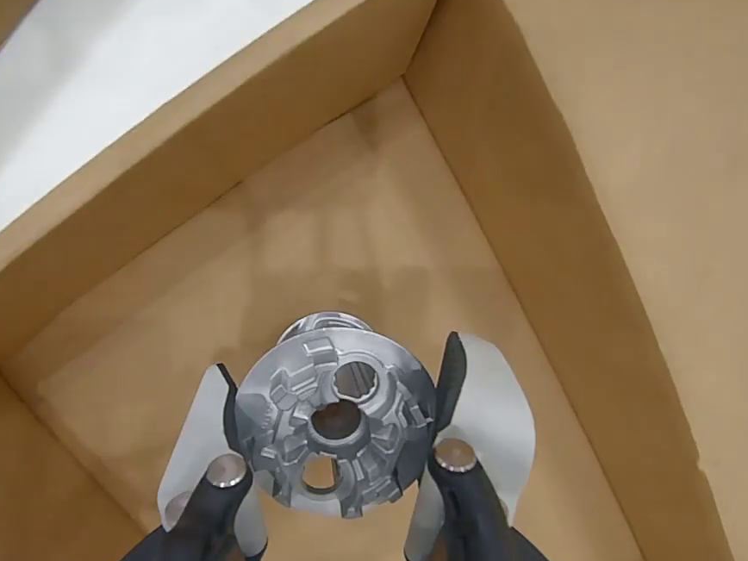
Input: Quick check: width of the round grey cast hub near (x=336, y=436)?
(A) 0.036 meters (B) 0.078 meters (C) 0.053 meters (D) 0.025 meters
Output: C
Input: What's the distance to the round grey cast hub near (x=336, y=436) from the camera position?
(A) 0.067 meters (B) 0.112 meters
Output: B
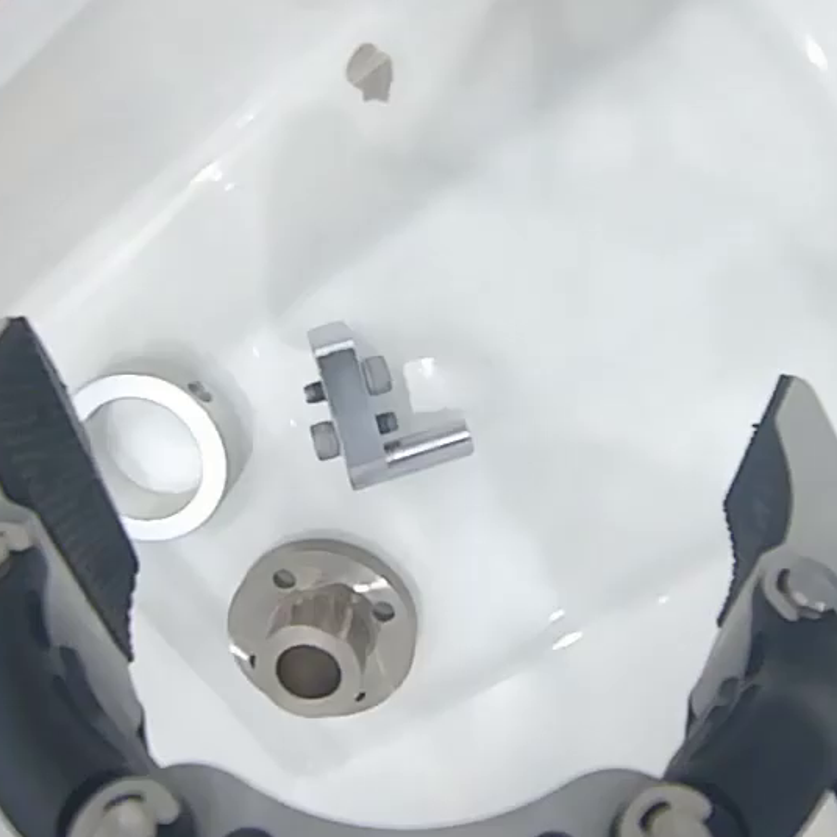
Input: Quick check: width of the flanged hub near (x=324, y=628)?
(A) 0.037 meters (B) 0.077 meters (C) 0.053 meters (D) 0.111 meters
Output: C
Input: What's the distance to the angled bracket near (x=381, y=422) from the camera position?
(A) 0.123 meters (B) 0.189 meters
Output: B
